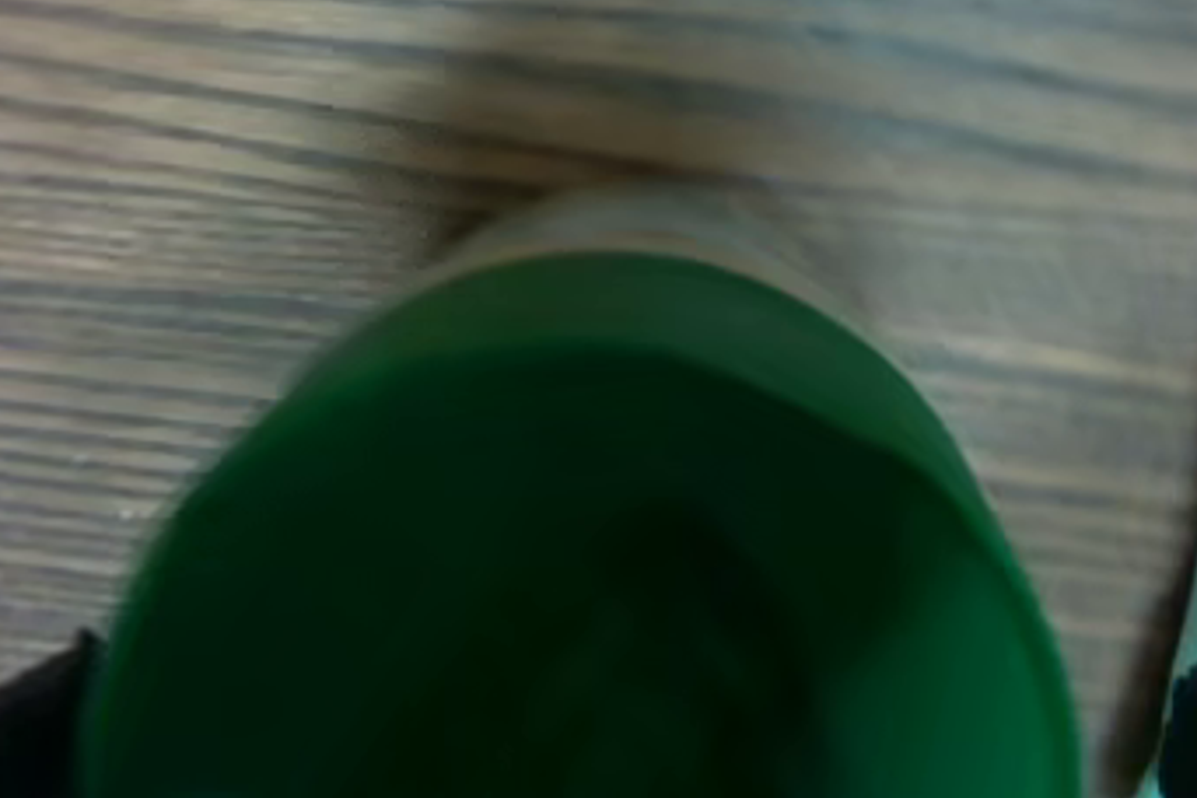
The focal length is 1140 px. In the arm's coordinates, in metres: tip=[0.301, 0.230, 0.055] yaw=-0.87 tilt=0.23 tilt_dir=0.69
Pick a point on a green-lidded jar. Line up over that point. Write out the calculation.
Green-lidded jar: at (586, 652)
Going straight down, the gripper lands at: (658, 460)
Error right in the picture ~ -0.004 m
Error up in the picture ~ 0.020 m (as if seen from straight overhead; perspective puts the point's pixel below the landing spot)
Picture right, in the arm's axes = (cos(yaw), sin(yaw)) = (cos(-0.87), sin(-0.87)) = (0.645, -0.764)
Picture up, in the arm's axes = (-sin(yaw), cos(yaw)) = (0.764, 0.645)
Move = error right * picture right + error up * picture up = -0.004 * (0.645, -0.764) + 0.020 * (0.764, 0.645) = (0.013, 0.016) m
Target = tip + move = (0.301, 0.230) + (0.013, 0.016) = (0.314, 0.246) m
Length of the move = sqrt(0.013**2 + 0.016**2) = 0.021 m
Lined up to begin with (within 0.02 m)? 0.021 >= 0.02, so no
